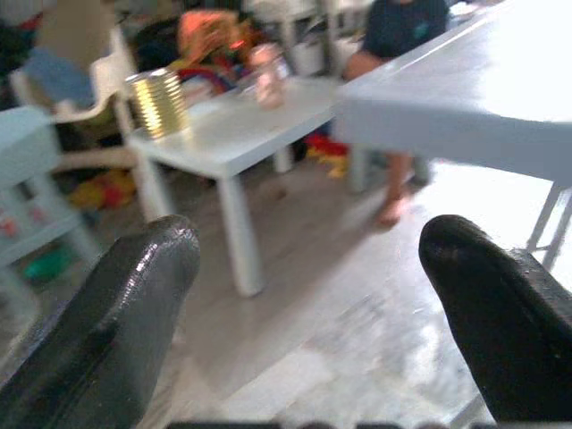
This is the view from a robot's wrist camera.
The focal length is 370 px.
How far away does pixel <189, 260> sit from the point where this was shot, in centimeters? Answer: ~9.7 cm.
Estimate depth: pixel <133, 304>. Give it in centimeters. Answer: ~6.5 cm.
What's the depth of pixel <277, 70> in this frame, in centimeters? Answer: ~111.2 cm.
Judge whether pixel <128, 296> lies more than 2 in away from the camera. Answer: Yep.
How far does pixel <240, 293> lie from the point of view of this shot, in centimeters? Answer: ~108.0 cm.
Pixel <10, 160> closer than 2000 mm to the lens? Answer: Yep.
